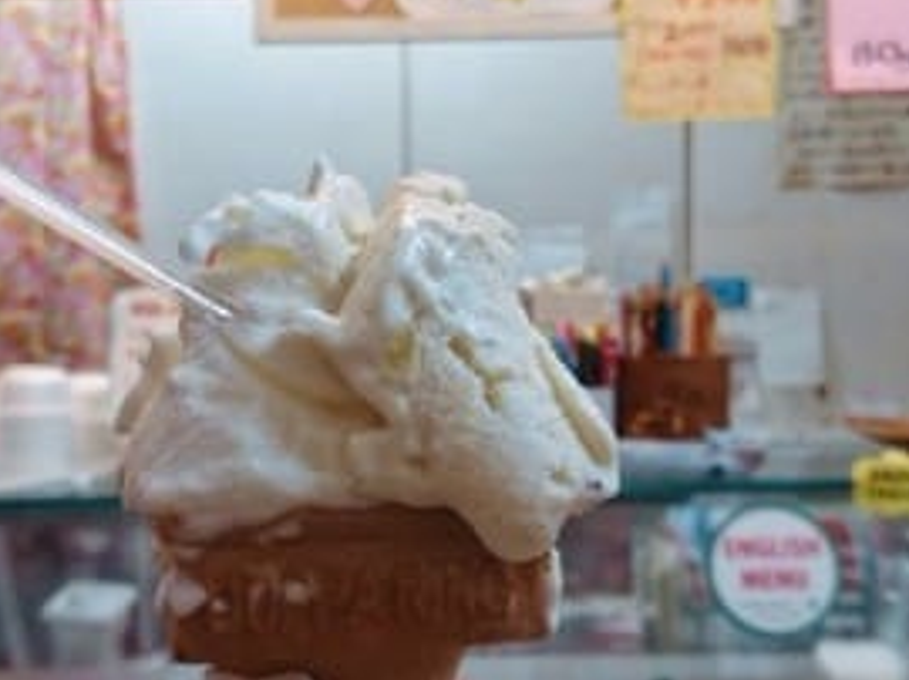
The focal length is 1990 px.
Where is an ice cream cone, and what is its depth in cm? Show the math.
Position in the image: (361, 617)
Edge pixels: (166, 563), (543, 634)
Apparent size = sqrt((543 - 166)^2 + (634 - 563)^2) = 384 px
Actual size: about 5.7 cm
Distance = focal length * actual size / apparent size = 1990 * 5.7 / 384 = 29.5 cm
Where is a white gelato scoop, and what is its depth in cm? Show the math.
Position in the image: (365, 375)
Edge pixels: (156, 358), (594, 405)
Apparent size = sqrt((594 - 156)^2 + (405 - 358)^2) = 441 px
Actual size: about 6.6 cm
Distance = focal length * actual size / apparent size = 1990 * 6.6 / 441 = 29.8 cm
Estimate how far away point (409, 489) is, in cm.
29.2
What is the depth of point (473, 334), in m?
0.297
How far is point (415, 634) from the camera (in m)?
0.295
